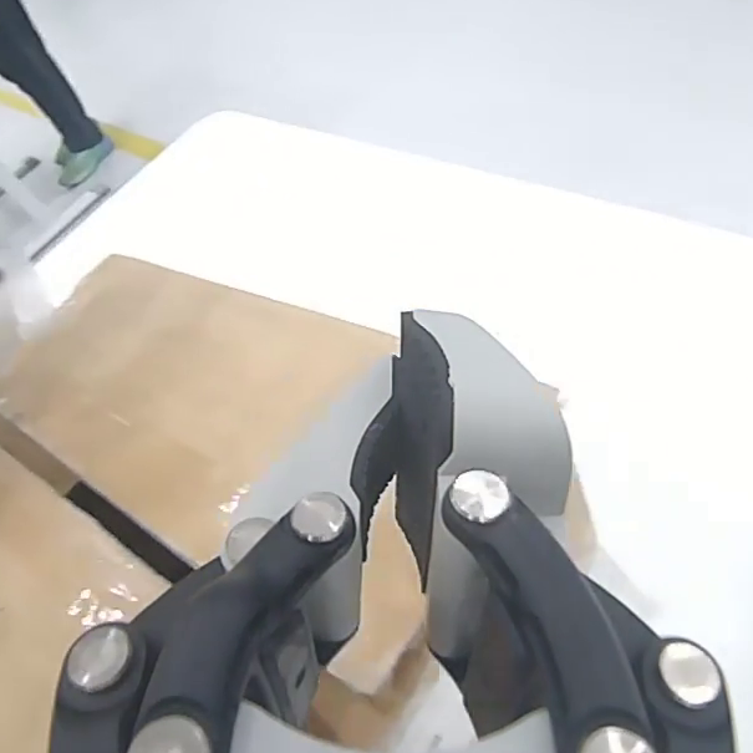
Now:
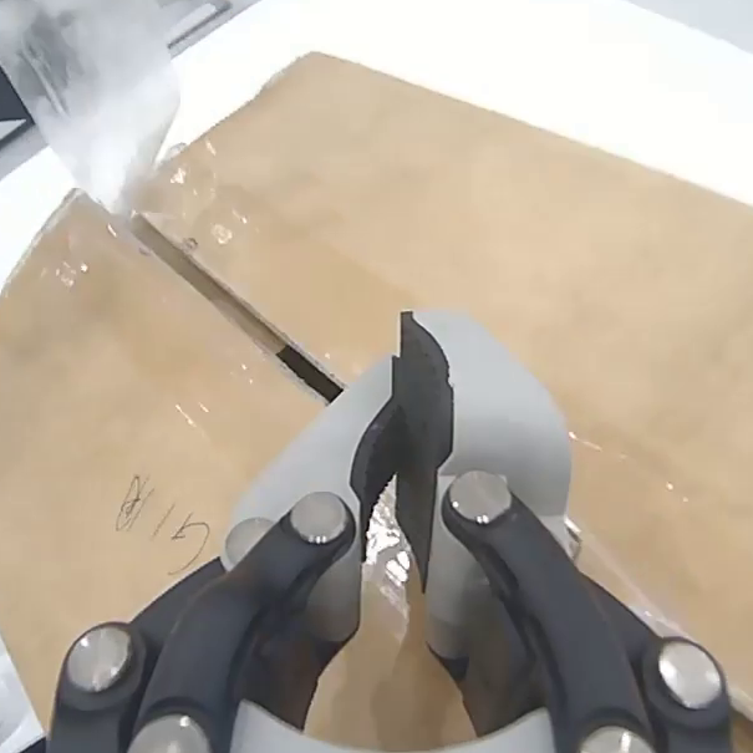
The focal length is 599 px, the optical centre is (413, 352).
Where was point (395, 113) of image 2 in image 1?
[166, 293]
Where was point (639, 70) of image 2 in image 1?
[403, 200]
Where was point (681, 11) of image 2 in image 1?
[499, 120]
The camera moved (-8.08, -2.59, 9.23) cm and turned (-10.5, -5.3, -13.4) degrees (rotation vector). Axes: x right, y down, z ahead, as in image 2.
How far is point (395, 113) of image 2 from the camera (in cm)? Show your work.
In image 1: (166, 293)
Lens distortion: small
Without the rotation = (166, 293) rotated by (10.5, 5.3, 13.4) degrees = (252, 133)
Shift in x = 252 − 395 = -143 px
Pixels from centre = 252 − 413 = -161 px
Depth = (focal length × move right − pixels from centre × move ahead) / shift = (599 × (-8.08) − (-161) × 9.23) / (-143) = (-4839.92 − (-1486.03)) / (-143) = -3353.89 / (-143) = 23.5 cm
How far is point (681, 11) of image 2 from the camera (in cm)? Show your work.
In image 1: (499, 120)
Lens distortion: too large to triangulate
Estimated depth ≈ 138.2 cm
